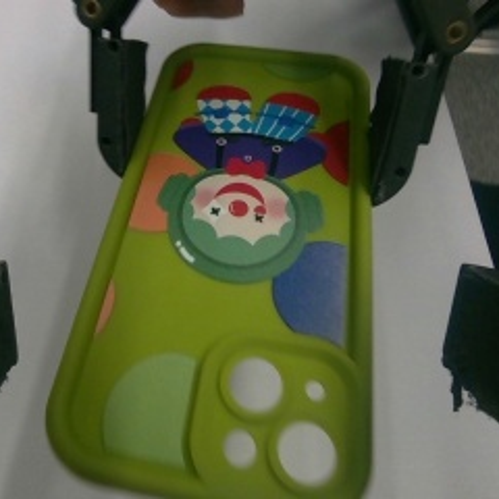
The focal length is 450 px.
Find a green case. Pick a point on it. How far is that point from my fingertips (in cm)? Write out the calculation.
Where the fingertips would meet: pixel (230, 275), depth ≈ 11.2 cm
Green case: pixel (213, 400), depth ≈ 8.8 cm
Ahead = object depth - fingertip depth = 8.8 - 11.2 = -2.4 cm
Right of the fingertips ≈ -0.6 cm
Down from the fingertips ≈ 2.3 cm
Straight-line distance = √(ahead² + right² + down²) = √((-2.4)² + (-0.6)² + 2.3²) = 3.4 cm
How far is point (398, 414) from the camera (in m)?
0.188
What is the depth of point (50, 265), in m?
0.219
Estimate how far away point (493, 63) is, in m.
1.304
